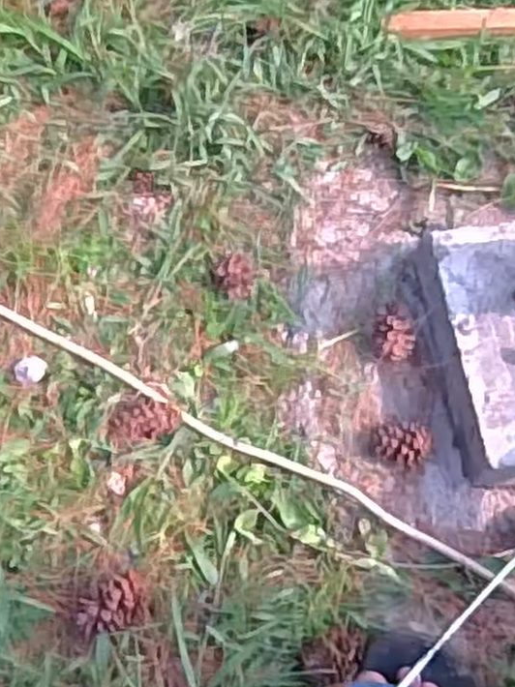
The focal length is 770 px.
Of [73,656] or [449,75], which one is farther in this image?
[449,75]

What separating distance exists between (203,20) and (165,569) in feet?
2.106

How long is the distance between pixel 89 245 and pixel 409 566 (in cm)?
45.2

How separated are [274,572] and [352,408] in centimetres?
17.4

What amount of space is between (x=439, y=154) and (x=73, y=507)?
0.548 meters

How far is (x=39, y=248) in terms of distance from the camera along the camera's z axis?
787 mm

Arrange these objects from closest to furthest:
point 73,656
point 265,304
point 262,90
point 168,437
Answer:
point 73,656
point 168,437
point 265,304
point 262,90

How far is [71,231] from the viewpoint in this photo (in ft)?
2.650

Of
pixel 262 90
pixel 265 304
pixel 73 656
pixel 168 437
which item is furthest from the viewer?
pixel 262 90

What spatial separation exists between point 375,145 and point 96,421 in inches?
17.66

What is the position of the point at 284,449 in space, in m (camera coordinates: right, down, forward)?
(0.025, 0.101, 0.740)

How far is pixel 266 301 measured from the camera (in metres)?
0.808

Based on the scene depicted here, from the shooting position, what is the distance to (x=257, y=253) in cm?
82.8

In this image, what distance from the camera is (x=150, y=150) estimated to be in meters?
0.863

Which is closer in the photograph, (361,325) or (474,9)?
(361,325)

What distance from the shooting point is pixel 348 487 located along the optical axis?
2.378ft

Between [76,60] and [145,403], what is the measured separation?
0.429 m

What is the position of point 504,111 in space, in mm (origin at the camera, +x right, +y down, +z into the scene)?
(283, -266, 890)

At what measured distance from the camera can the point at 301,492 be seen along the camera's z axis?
72.3 centimetres

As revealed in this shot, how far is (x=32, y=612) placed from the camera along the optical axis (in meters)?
0.676

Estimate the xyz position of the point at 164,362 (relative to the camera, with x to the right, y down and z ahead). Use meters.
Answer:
(-0.094, 0.019, 0.770)

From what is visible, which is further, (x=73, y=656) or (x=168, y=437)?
(x=168, y=437)

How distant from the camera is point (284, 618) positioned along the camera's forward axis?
0.674m
